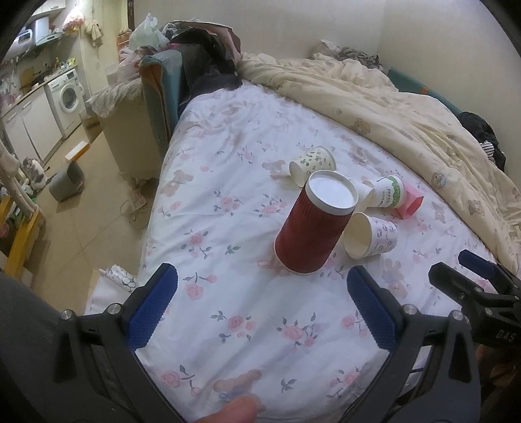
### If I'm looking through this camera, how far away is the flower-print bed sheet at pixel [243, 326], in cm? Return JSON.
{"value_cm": 20.3}

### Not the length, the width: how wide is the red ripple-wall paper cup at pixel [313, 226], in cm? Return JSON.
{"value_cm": 6.5}

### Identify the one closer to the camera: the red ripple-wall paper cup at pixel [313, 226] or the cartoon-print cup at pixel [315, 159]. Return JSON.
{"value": "red ripple-wall paper cup"}

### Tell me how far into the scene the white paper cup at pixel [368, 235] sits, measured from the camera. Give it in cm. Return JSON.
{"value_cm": 25.2}

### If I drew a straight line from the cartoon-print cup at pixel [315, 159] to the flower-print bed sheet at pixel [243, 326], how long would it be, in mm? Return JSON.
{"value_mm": 295}

